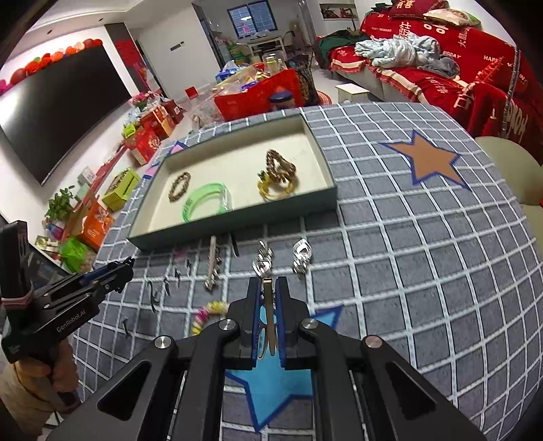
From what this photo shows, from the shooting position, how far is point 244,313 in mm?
87

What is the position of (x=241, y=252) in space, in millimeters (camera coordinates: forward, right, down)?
(231, -27, 23)

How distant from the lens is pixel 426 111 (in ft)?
1.012

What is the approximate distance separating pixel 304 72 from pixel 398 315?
99.0cm

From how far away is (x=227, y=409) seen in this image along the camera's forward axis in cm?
13.5

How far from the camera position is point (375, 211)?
21.2 cm

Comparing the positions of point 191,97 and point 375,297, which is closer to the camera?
point 375,297

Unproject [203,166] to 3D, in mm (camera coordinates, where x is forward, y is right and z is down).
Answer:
(365, -117, -123)

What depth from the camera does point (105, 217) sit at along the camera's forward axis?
132.5cm

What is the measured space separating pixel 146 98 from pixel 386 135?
3263mm

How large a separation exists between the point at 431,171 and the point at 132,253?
1.552 ft

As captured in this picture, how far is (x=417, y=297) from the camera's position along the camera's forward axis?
147 millimetres

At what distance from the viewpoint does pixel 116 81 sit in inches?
65.94

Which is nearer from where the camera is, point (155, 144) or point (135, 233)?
point (135, 233)

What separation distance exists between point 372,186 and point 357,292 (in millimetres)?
137

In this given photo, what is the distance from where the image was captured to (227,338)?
0.071m

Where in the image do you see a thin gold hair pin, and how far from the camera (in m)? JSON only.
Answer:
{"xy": [269, 315], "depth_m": 0.120}

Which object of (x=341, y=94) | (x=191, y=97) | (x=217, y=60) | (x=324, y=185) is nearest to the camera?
(x=324, y=185)
